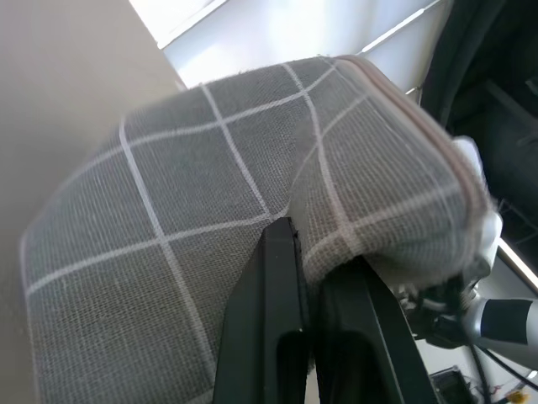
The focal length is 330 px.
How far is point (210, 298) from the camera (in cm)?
8.6
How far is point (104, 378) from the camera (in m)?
0.077
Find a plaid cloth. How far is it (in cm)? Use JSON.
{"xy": [193, 219], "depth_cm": 10.3}
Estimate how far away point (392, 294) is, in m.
0.063
